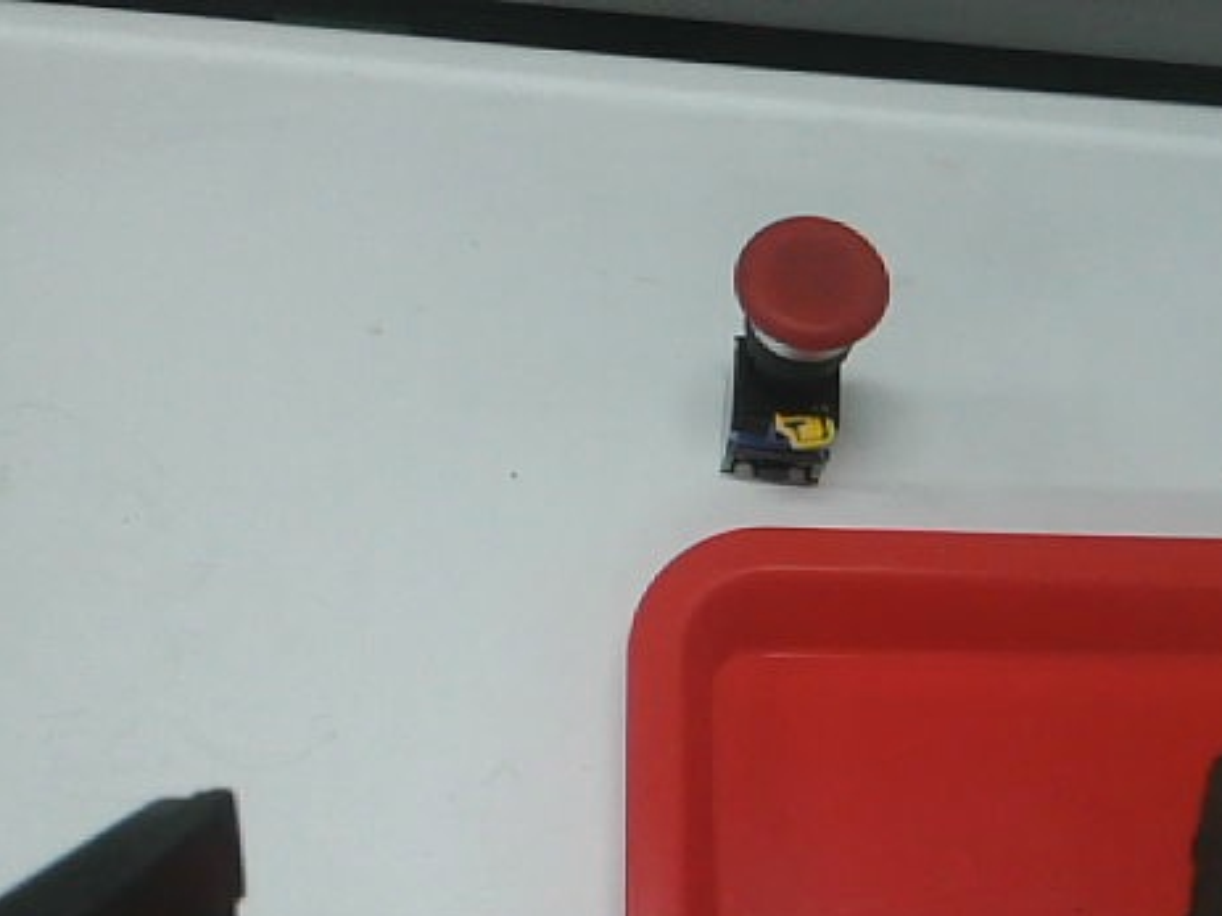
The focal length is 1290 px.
the red button grip opening (inches) = 1.5
the red button depth estimate (inches) = 12.6
